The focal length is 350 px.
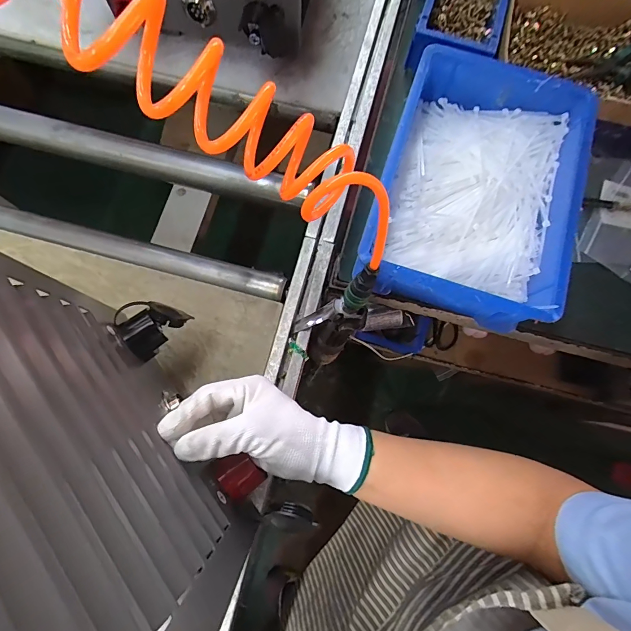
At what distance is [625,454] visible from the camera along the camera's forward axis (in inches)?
52.00

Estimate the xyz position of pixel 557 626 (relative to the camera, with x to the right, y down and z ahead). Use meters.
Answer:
(0.148, 0.190, 0.217)

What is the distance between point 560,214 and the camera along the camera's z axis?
15.10 inches

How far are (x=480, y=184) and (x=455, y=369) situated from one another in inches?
20.44

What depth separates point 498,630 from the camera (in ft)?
1.016

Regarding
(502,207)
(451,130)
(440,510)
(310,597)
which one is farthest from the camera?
(310,597)

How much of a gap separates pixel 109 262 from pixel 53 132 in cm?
23.5

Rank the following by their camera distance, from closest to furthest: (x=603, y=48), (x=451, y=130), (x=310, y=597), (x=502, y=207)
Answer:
(x=502, y=207)
(x=451, y=130)
(x=603, y=48)
(x=310, y=597)

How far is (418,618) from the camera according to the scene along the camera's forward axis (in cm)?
43.0

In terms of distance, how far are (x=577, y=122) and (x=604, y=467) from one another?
104.2 cm

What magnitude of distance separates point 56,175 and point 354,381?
4.317 ft

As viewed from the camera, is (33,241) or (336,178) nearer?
(336,178)

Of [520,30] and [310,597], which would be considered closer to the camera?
[520,30]

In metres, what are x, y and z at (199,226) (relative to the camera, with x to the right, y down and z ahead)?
(-0.236, -0.182, 0.722)

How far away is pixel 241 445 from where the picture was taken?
0.877ft

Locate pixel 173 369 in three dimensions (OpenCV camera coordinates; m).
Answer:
(-0.167, 0.064, 0.418)

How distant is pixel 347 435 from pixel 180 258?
0.318 m

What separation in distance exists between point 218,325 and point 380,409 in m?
0.853

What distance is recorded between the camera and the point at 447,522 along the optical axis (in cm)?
29.5

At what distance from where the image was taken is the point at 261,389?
0.298 metres

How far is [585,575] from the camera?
23.7cm

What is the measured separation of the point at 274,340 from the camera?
0.428 meters
